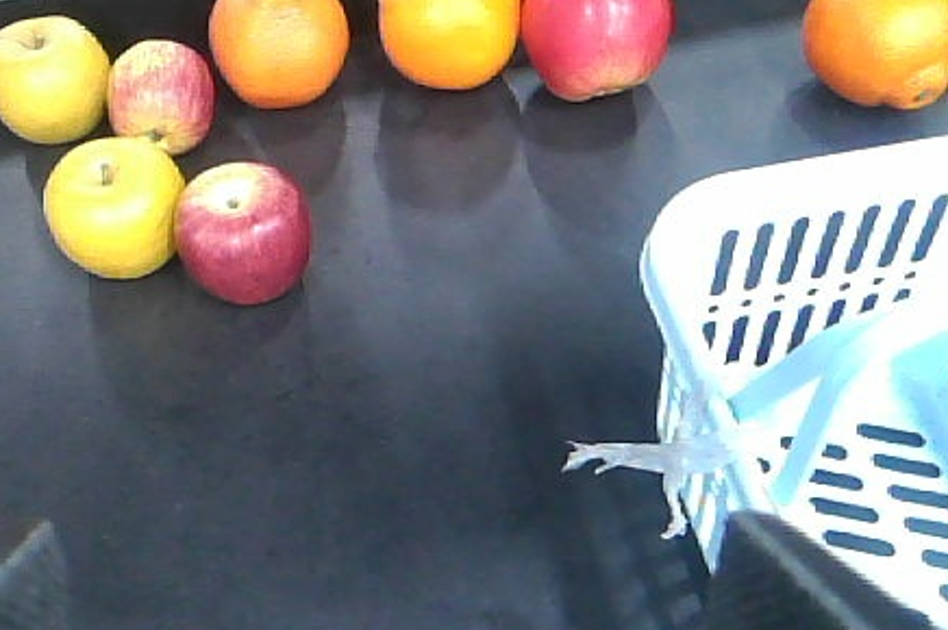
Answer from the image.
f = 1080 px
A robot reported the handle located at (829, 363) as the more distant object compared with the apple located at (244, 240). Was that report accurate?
no
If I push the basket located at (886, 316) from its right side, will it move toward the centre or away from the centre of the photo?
toward the centre
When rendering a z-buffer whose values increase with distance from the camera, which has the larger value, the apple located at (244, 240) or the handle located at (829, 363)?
the apple
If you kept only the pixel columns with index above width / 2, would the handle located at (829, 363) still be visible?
yes
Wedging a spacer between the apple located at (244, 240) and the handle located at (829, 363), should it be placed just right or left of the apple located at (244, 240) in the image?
right
